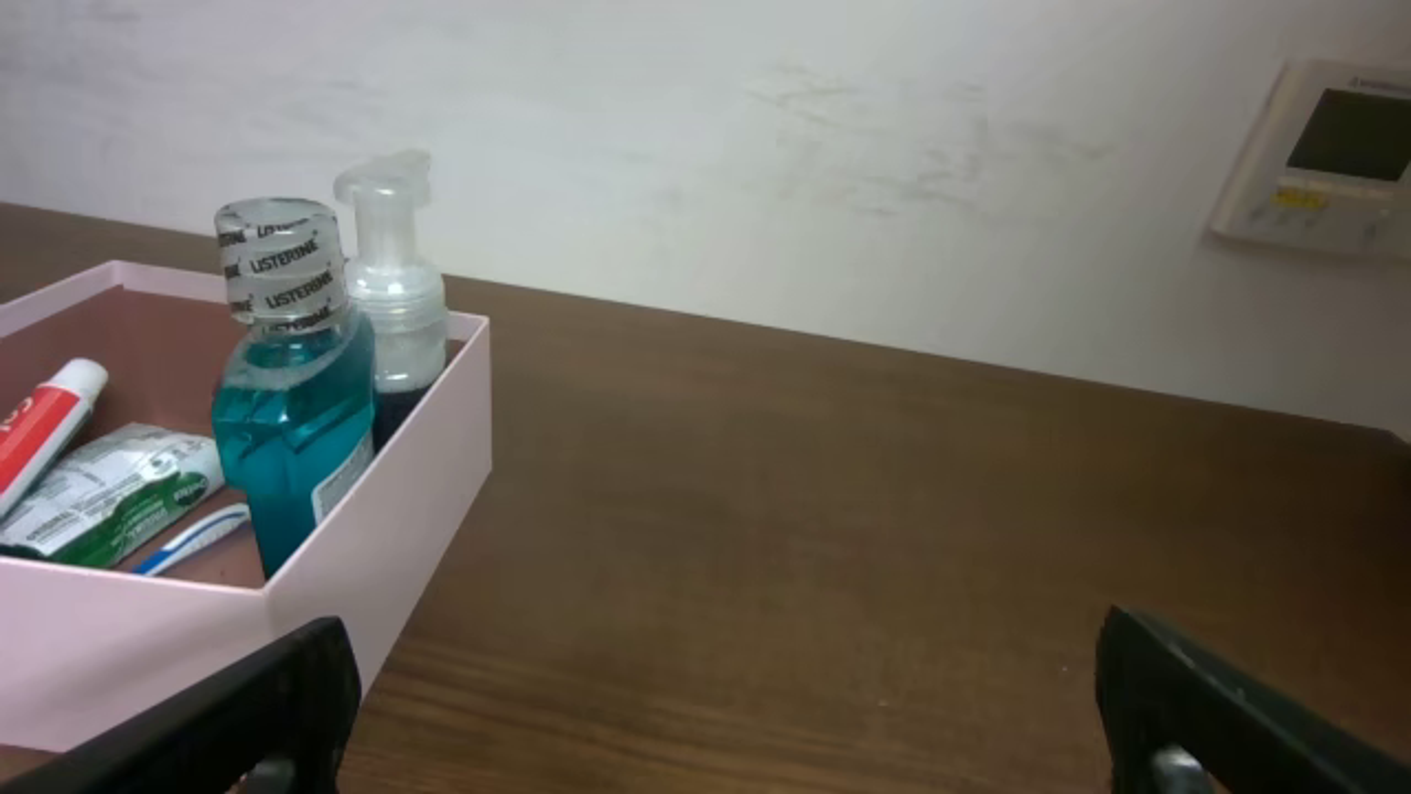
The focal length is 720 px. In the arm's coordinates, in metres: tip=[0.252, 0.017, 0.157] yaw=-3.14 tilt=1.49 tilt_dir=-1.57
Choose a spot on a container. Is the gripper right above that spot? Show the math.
Container: at (115, 638)
Going straight down, the gripper lands: below the picture
Gap right in the picture ≈ -0.162 m
Gap up in the picture ≈ 0.080 m
Picture right, in the arm's axes = (cos(yaw), sin(yaw)) = (cos(-3.14), sin(-3.14)) = (-1.000, -0.002)
Picture up, in the arm's axes = (-sin(yaw), cos(yaw)) = (0.002, -1.000)
Move = gap right × picture right + gap up × picture up = -0.162 × (-1.000, -0.002) + 0.080 × (0.002, -1.000) = (0.162, -0.080) m
Goal = tip + move = (0.252, 0.017) + (0.162, -0.080) = (0.414, -0.063) m
Distance to move = √(0.162² + (-0.080)²) = 0.181 m
Lined up (within 0.02 m)? 0.181 ≥ 0.02, so no
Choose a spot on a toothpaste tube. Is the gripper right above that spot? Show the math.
Toothpaste tube: at (40, 426)
Going straight down, the gripper lands: below the picture
Gap right in the picture ≈ -0.262 m
Gap up in the picture ≈ 0.179 m
Picture right, in the arm's axes = (cos(yaw), sin(yaw)) = (cos(-3.14), sin(-3.14)) = (-1.000, -0.002)
Picture up, in the arm's axes = (-sin(yaw), cos(yaw)) = (0.002, -1.000)
Move = gap right × picture right + gap up × picture up = -0.262 × (-1.000, -0.002) + 0.179 × (0.002, -1.000) = (0.262, -0.178) m
Goal = tip + move = (0.252, 0.017) + (0.262, -0.178) = (0.514, -0.161) m
Distance to move = √(0.262² + (-0.178)²) = 0.317 m
Lined up (within 0.02 m)? 0.317 ≥ 0.02, so no
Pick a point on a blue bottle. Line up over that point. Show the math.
Blue bottle: at (292, 415)
Going straight down, the gripper lands: below the picture
Gap right in the picture ≈ -0.116 m
Gap up in the picture ≈ 0.112 m
Picture right, in the arm's axes = (cos(yaw), sin(yaw)) = (cos(-3.14), sin(-3.14)) = (-1.000, -0.002)
Picture up, in the arm's axes = (-sin(yaw), cos(yaw)) = (0.002, -1.000)
Move = gap right × picture right + gap up × picture up = -0.116 × (-1.000, -0.002) + 0.112 × (0.002, -1.000) = (0.116, -0.112) m
Goal = tip + move = (0.252, 0.017) + (0.116, -0.112) = (0.368, -0.095) m
Distance to move = √(0.116² + (-0.112)²) = 0.161 m
Already lined up (within 0.02 m)? 0.161 ≥ 0.02, so no
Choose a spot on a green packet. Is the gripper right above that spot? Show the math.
Green packet: at (135, 477)
Going straight down, the gripper lands: below the picture
Gap right in the picture ≈ -0.235 m
Gap up in the picture ≈ 0.185 m
Picture right, in the arm's axes = (cos(yaw), sin(yaw)) = (cos(-3.14), sin(-3.14)) = (-1.000, -0.002)
Picture up, in the arm's axes = (-sin(yaw), cos(yaw)) = (0.002, -1.000)
Move = gap right × picture right + gap up × picture up = -0.235 × (-1.000, -0.002) + 0.185 × (0.002, -1.000) = (0.235, -0.185) m
Goal = tip + move = (0.252, 0.017) + (0.235, -0.185) = (0.487, -0.168) m
Distance to move = √(0.235² + (-0.185)²) = 0.299 m
Lined up (within 0.02 m)? 0.299 ≥ 0.02, so no
